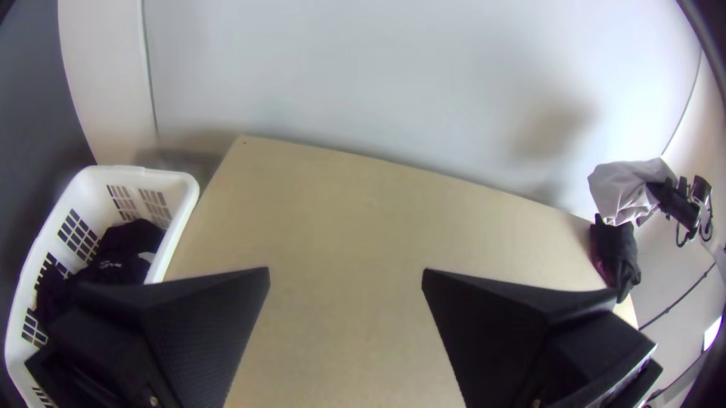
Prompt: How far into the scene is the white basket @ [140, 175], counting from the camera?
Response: 16 inches.

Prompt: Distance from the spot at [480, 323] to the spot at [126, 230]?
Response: 27 inches.

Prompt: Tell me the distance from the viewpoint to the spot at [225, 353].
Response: 3 inches.

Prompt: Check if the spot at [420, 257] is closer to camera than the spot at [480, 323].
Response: Nope.

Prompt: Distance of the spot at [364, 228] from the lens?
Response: 17 inches.

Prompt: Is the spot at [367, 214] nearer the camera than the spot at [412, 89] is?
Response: Yep.

